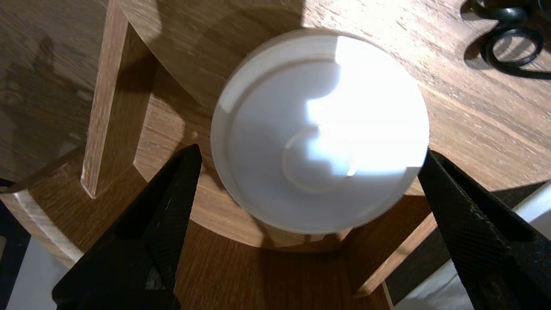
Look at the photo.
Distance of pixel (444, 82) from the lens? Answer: The camera is 14 centimeters from pixel (444, 82).
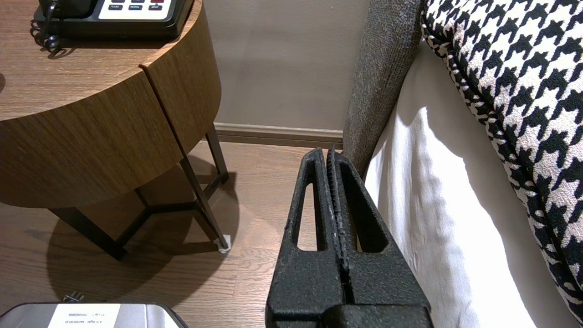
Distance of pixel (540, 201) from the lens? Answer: The camera is 18 centimeters from pixel (540, 201).
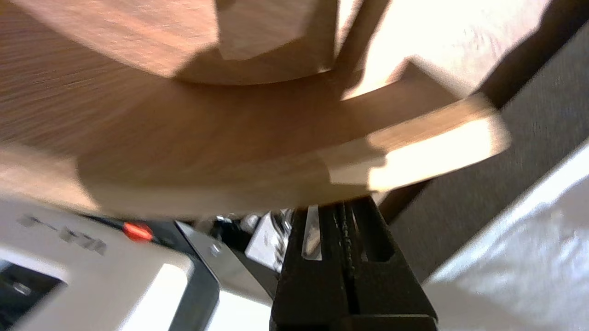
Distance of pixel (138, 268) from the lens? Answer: The camera is 25 centimeters from pixel (138, 268).
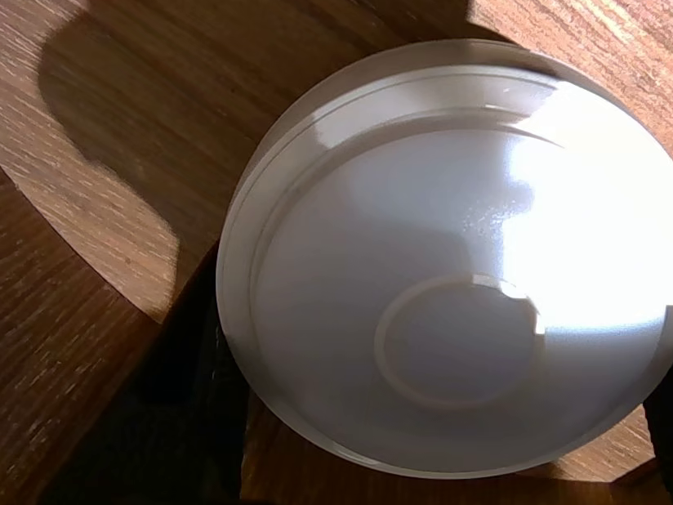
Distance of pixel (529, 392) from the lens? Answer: The camera is 8 centimeters from pixel (529, 392).
